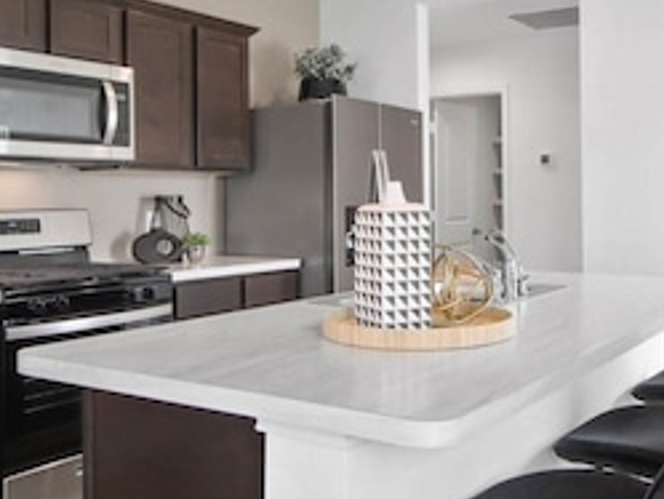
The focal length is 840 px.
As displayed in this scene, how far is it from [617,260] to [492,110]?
3276 millimetres

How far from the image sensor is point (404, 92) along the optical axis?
481 centimetres

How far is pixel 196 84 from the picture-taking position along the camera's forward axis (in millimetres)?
4011

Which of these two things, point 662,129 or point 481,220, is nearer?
point 662,129

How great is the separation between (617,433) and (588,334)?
0.30 m

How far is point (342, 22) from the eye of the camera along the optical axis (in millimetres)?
5003

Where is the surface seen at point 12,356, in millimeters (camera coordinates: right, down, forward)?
(-1024, 336, 2966)

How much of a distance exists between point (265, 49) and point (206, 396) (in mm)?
3674

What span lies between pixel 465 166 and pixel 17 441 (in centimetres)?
478

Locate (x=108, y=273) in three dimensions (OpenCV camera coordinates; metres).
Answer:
(-0.82, 0.08, 3.33)

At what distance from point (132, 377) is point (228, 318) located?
2.12 ft

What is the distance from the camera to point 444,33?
6402mm

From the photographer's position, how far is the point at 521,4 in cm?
490

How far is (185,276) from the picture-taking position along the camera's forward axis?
353cm

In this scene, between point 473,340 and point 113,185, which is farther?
point 113,185

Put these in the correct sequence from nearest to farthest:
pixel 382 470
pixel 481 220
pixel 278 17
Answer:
pixel 382 470
pixel 278 17
pixel 481 220

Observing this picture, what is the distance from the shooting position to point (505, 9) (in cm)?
523

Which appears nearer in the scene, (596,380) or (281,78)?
(596,380)

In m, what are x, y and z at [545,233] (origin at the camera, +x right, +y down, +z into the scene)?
(1.68, -0.13, 6.46)

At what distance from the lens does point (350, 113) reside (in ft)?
13.7

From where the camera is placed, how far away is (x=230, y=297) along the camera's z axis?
3.81 metres

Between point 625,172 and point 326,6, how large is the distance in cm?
214

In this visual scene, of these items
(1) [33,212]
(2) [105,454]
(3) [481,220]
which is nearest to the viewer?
(2) [105,454]
